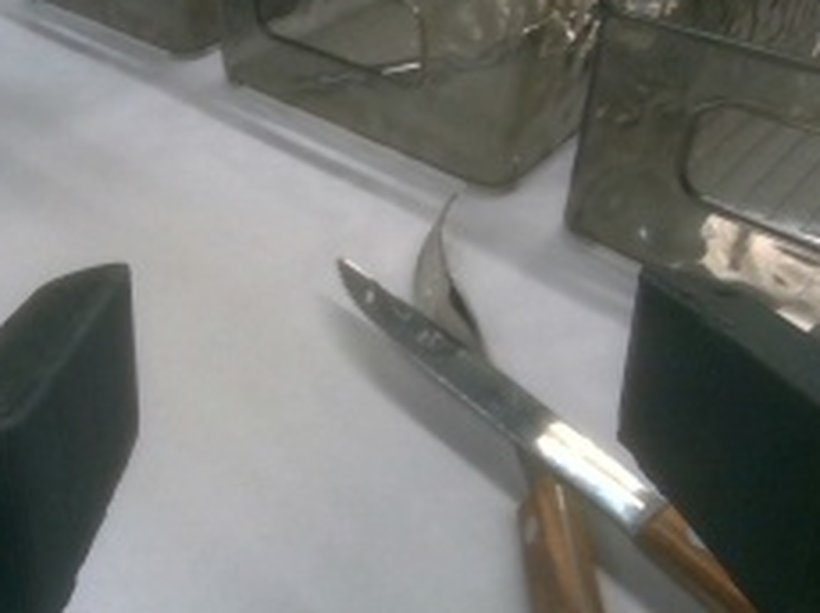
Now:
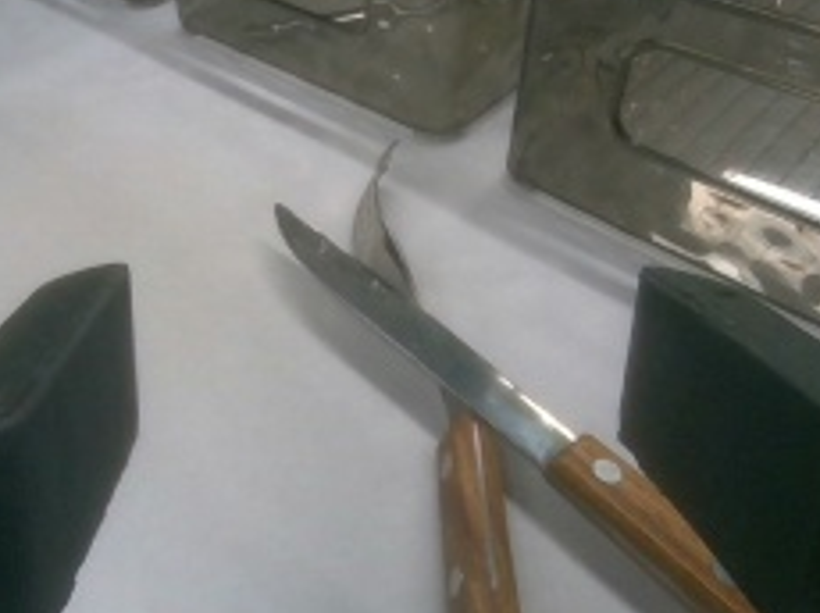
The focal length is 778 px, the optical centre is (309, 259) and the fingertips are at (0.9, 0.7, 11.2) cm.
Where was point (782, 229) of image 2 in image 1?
out of view
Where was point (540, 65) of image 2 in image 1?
[600, 120]
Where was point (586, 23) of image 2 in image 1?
[647, 78]
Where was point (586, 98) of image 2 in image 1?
[647, 151]
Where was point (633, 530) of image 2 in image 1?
[725, 592]
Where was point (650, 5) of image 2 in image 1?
[712, 61]
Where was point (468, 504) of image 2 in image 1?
[560, 572]
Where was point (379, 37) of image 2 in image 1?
[432, 89]
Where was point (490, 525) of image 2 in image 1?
[583, 594]
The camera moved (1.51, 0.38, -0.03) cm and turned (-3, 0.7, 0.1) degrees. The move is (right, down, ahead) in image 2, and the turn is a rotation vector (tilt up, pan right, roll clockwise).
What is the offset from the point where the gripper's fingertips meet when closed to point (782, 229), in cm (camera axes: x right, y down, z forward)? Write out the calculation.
In image 1: out of view, so can't triangulate
Depth: about 19.4 cm
Right of the camera = (x - centre x) * depth / focal length = (782 - 309) * 19.4 / 778 = 11.8 cm
Down from the camera = (y - centre y) * depth / focal length = (229 - 259) * 19.4 / 778 = -0.7 cm
Offset = (right, down, depth) - fingertips = (11.8, -0.7, 19.4) - (0.9, 0.7, 11.2) = (10.9, -1.4, 8.2) cm
If I closed now, would that point be between the fingertips? no
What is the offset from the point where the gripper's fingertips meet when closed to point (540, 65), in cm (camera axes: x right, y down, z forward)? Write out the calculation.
In image 1: (600, 120)
Lens distortion: small
Without the rotation = (600, 120) rotated by (3, -0.7, -0.1) degrees = (592, 78)
Parallax in x = 592 - 540 = 52 px
Pixels from centre = 592 - 309 = 283 px
Depth = (focal length * move right - pixels from centre * move ahead) / parallax = (778 * 1.51 - 283 * (-0.03)) / 52 = (1174.78 - (-8.49)) / 52 = 1183.27 / 52 = 22.8 cm
Right of the camera = (x - centre x) * depth / focal length = (540 - 309) * 22.8 / 778 = 6.8 cm
Down from the camera = (y - centre y) * depth / focal length = (65 - 259) * 22.8 / 778 = -5.7 cm
Offset = (right, down, depth) - fingertips = (6.8, -5.7, 22.8) - (0.9, 0.7, 11.2) = (5.9, -6.4, 11.6) cm
If I closed now, would that point be between the fingertips? no
